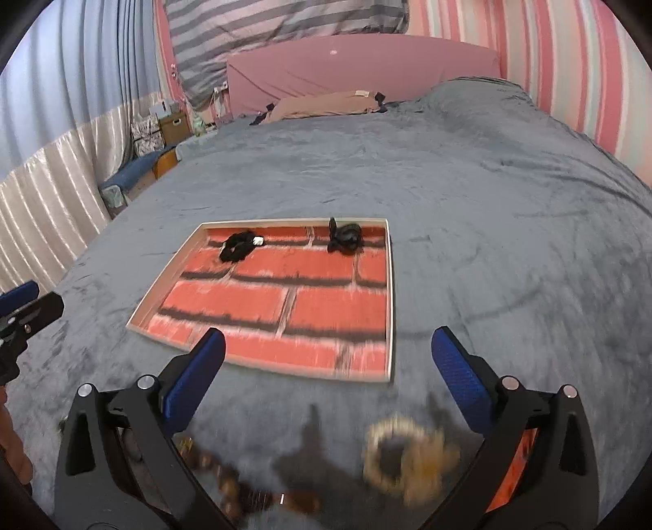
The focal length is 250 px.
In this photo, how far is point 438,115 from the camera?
103.6 cm

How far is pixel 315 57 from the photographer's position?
1.302m

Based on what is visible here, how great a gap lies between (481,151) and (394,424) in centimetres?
79.4

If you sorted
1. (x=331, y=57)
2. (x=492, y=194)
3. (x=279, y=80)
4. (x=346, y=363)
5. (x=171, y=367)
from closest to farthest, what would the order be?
1. (x=171, y=367)
2. (x=346, y=363)
3. (x=492, y=194)
4. (x=331, y=57)
5. (x=279, y=80)

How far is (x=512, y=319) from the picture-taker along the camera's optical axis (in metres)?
0.240

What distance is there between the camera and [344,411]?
203 millimetres

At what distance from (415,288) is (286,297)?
165 mm

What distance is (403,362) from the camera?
0.235 m

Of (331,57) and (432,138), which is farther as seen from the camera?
(331,57)

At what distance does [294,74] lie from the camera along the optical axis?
138.4cm

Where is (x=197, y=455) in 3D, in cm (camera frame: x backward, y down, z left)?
(-16.6, 19.2, 12.6)

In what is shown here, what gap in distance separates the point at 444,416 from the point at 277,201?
0.481m

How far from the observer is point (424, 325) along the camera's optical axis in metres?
0.265

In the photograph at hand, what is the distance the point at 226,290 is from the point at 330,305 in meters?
0.151

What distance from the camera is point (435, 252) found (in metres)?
0.351

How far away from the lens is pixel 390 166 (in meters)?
0.602

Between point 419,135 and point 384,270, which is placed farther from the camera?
point 419,135

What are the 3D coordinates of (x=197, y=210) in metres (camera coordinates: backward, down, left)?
(-0.545, -0.117, 0.311)

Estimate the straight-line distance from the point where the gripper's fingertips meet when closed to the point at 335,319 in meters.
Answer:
0.159

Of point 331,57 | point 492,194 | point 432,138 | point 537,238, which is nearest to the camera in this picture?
point 537,238

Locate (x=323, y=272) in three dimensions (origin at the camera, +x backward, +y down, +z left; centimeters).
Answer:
(-34.4, 1.8, 0.3)

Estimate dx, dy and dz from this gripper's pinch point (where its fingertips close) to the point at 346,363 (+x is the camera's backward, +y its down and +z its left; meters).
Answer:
(-0.111, 0.069, -0.020)

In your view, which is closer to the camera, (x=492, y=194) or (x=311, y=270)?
(x=311, y=270)

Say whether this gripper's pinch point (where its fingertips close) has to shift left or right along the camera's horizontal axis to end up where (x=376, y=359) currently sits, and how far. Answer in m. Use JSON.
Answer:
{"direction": "right", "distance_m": 0.051}

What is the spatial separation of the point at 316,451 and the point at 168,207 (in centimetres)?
67.8

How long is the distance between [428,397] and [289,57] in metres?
1.919

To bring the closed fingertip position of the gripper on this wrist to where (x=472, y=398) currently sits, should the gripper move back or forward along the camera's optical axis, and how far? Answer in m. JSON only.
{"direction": "back", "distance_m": 0.062}
